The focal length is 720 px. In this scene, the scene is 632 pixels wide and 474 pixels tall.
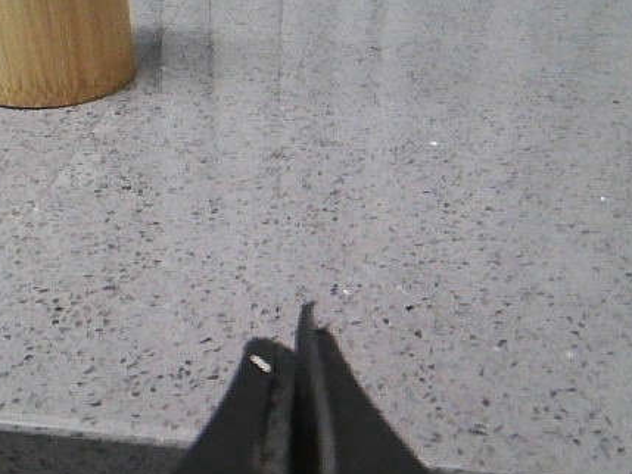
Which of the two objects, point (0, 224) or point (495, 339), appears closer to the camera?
point (495, 339)

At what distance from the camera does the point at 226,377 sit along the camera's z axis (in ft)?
0.645

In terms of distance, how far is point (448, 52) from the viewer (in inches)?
15.78

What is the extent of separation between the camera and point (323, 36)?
0.417 metres

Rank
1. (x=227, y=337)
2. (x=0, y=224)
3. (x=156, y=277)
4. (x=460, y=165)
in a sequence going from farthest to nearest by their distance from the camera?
(x=460, y=165), (x=0, y=224), (x=156, y=277), (x=227, y=337)

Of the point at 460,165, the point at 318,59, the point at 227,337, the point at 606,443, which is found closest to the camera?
the point at 606,443

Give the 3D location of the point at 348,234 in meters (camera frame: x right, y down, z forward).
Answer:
(0.011, -0.001, 0.254)

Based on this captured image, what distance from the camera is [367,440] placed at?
8.3 cm

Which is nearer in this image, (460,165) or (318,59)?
(460,165)

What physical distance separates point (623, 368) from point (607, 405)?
0.052 feet

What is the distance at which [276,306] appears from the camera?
0.221m

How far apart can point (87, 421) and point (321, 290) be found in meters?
0.080

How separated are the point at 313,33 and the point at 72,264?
0.788ft

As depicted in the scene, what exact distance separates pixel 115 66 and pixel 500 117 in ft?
0.596

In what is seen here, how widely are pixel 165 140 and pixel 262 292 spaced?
0.109 m

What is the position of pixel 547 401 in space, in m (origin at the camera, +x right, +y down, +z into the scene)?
(0.060, 0.042, 0.196)

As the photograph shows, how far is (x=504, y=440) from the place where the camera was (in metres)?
0.184

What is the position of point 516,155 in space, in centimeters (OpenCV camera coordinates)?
(8.3, -3.4, 30.5)

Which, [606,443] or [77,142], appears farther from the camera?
[77,142]

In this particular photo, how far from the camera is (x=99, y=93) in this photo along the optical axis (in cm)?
33.6

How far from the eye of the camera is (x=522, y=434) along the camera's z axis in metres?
0.186

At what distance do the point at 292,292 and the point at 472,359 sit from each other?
0.187 feet

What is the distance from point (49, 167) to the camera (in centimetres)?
28.4
